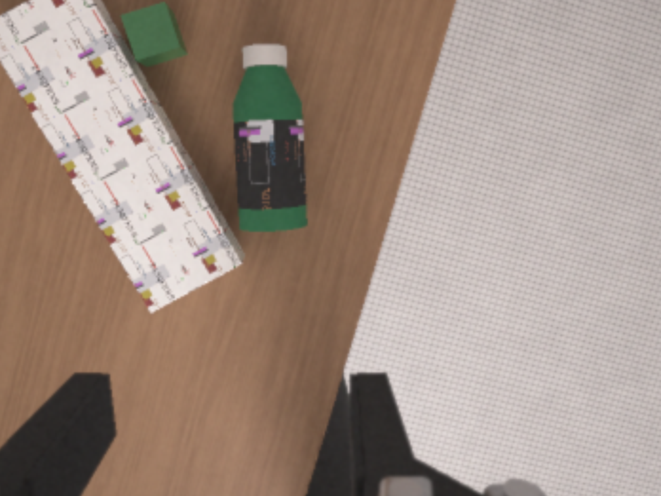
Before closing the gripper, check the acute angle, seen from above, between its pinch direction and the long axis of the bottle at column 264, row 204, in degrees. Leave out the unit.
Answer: 88
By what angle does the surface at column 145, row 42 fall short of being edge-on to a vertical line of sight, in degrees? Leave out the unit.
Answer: 90
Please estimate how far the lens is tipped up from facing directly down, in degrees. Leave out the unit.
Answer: 11
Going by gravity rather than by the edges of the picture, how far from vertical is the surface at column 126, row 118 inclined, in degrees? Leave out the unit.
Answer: 90
